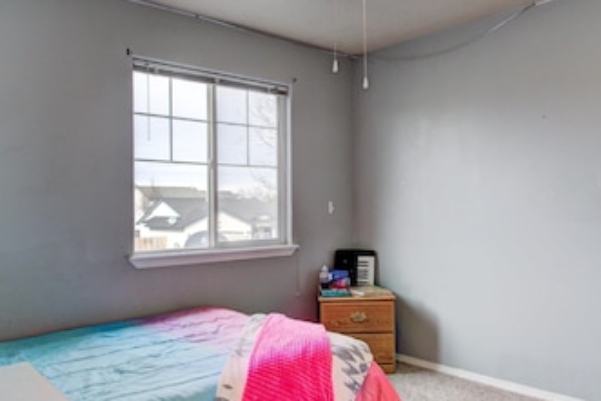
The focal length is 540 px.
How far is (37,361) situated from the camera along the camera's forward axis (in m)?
2.36

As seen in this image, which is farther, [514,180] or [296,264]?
[296,264]

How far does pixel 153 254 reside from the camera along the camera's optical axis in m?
3.29

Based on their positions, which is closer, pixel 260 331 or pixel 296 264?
pixel 260 331

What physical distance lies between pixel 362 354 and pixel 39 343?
61.5 inches

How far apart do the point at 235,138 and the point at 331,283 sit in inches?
50.4

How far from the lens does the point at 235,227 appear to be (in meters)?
3.79

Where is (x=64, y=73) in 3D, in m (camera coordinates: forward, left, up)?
(3.01, 1.27, 0.68)

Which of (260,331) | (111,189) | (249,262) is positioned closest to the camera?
(260,331)

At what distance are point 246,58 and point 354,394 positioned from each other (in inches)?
95.2

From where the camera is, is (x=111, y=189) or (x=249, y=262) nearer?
(x=111, y=189)

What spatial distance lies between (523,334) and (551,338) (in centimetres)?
17

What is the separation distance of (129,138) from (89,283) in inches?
33.9

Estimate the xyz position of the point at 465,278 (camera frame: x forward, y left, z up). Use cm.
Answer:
(363, -112, -53)

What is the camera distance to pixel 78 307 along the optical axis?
119 inches

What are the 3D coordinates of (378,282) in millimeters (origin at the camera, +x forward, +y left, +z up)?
(4235, -616, -643)

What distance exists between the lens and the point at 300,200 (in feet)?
13.4

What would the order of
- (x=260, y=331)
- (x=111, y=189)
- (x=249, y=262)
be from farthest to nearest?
(x=249, y=262) → (x=111, y=189) → (x=260, y=331)

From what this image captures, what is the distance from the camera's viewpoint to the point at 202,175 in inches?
142

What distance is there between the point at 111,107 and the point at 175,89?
1.51 ft

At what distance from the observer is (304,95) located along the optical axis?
13.5ft

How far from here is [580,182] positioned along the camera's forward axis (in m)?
3.07

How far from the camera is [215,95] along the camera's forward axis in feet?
12.0
